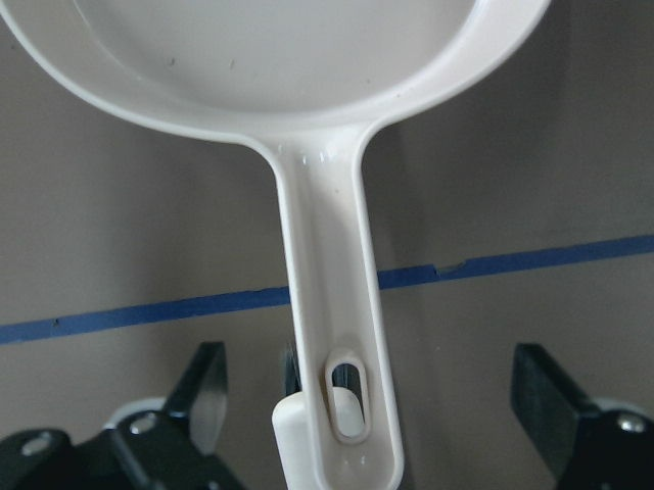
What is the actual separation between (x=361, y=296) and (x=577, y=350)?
15.3 centimetres

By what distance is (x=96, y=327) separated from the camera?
9.11 inches

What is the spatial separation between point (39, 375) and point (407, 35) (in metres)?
0.24

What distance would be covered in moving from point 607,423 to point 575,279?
163 millimetres

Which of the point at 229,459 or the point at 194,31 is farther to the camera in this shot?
the point at 229,459

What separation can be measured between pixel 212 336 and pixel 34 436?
0.14 metres

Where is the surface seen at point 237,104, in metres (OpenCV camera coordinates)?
(-0.044, -0.065, 0.219)

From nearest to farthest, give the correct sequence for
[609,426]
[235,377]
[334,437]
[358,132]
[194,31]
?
[609,426] → [334,437] → [358,132] → [194,31] → [235,377]

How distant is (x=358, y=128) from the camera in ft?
0.60

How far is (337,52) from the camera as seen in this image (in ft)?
0.73

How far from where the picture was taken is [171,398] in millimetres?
108

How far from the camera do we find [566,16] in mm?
231

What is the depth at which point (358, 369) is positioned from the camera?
0.532 ft

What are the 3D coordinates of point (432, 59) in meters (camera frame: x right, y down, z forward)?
(0.048, -0.087, 0.224)

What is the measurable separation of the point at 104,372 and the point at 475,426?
0.19m

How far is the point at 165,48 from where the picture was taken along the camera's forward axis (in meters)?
0.21

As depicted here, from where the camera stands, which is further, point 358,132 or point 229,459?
point 229,459

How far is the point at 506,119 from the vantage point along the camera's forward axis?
23.4 cm

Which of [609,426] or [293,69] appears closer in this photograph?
[609,426]

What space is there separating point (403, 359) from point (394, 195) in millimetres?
85

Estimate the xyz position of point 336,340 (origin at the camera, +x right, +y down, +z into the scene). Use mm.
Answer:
(2, 34, 164)

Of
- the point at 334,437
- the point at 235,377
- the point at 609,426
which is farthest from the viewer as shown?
the point at 235,377

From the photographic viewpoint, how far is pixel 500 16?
0.709 ft
